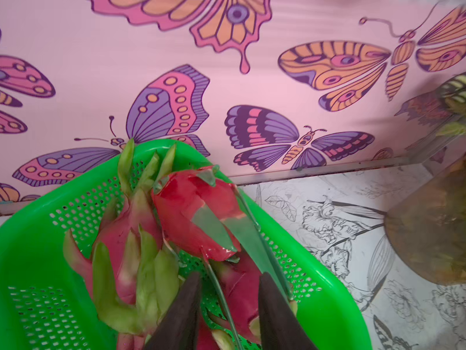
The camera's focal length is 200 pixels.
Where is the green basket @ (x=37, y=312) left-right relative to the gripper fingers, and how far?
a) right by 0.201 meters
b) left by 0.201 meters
b)
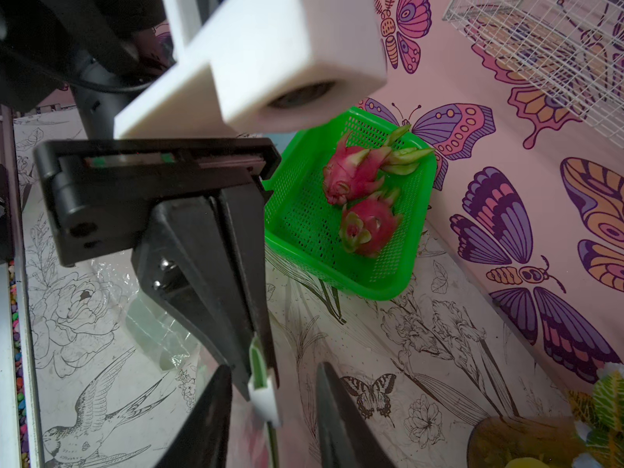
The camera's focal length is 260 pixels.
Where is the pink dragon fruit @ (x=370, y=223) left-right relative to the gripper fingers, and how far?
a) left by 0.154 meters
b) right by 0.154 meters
b)
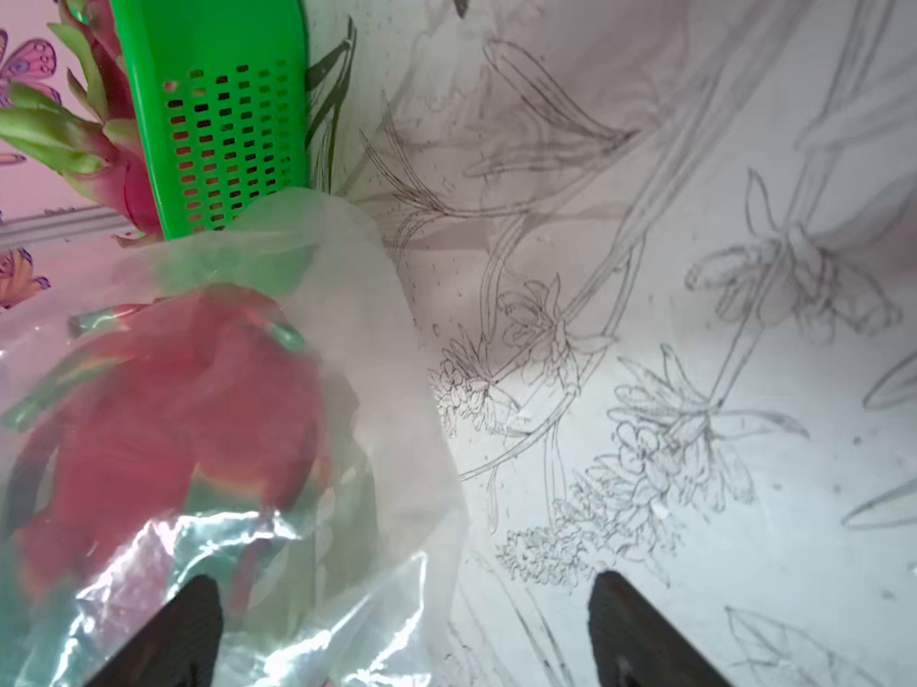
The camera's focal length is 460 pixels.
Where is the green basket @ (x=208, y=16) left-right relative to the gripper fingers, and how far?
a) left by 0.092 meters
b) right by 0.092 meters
a)
